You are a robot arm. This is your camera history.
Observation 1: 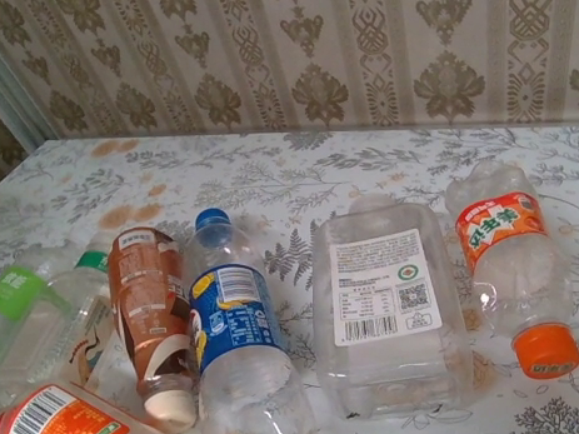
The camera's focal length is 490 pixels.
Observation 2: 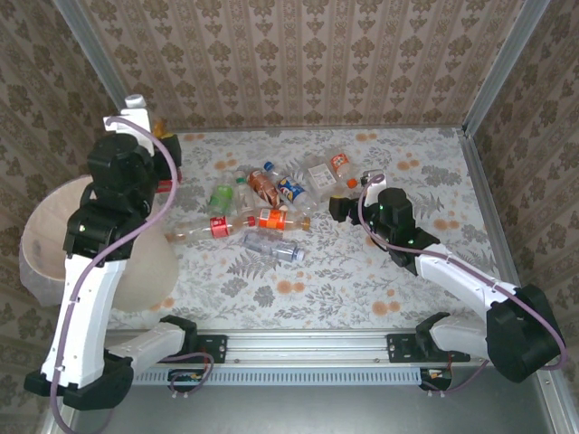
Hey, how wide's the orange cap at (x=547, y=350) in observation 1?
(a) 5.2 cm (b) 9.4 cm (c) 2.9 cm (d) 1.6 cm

(c)

